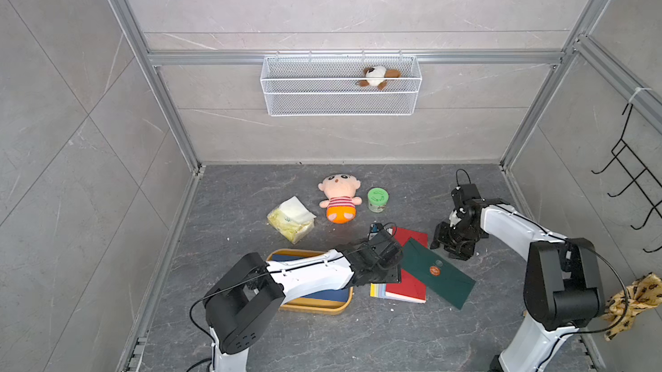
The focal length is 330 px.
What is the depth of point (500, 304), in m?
0.89
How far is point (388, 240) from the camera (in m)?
0.68
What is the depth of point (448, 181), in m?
1.18
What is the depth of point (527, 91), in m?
1.04
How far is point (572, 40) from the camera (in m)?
0.89
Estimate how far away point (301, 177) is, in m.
1.19
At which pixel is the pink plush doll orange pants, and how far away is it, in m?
(340, 188), 1.050 m
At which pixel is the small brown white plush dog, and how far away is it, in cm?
(371, 72), 89.1 cm
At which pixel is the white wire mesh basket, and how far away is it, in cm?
(364, 85), 89.9 cm
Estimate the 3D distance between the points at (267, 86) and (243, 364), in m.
0.68
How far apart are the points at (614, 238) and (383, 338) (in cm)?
63.1
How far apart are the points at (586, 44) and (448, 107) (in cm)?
37.6
